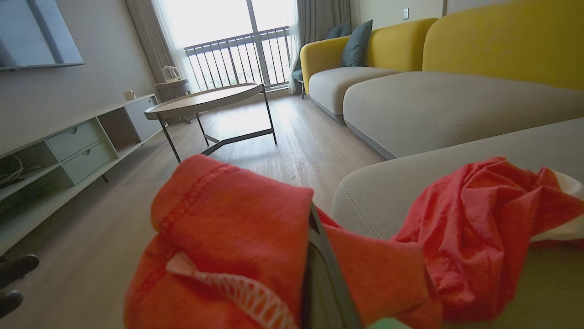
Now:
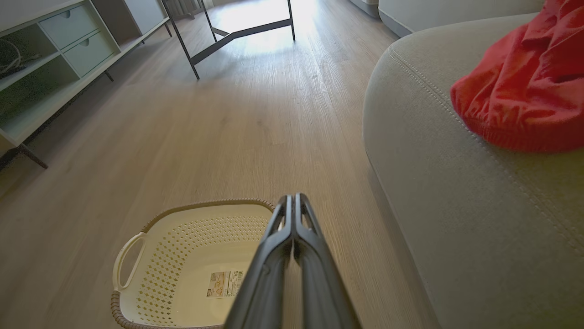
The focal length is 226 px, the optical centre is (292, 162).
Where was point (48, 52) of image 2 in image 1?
[49, 163]
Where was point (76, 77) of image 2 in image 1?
[72, 184]
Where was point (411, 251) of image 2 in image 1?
out of view
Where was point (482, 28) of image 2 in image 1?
[408, 172]
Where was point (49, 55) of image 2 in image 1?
[50, 167]
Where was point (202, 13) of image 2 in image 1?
[196, 120]
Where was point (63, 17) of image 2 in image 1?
[70, 133]
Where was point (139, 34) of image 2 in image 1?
[138, 140]
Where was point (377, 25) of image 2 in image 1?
[344, 129]
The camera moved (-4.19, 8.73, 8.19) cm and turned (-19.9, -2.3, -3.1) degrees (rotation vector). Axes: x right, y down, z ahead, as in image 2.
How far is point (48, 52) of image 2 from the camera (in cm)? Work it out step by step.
Same point in image 1: (49, 163)
Lens distortion: too large to triangulate
Estimated depth ≈ 109.8 cm
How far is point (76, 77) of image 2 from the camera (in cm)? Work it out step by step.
Same point in image 1: (72, 184)
Lens distortion: too large to triangulate
Estimated depth ≈ 121.3 cm
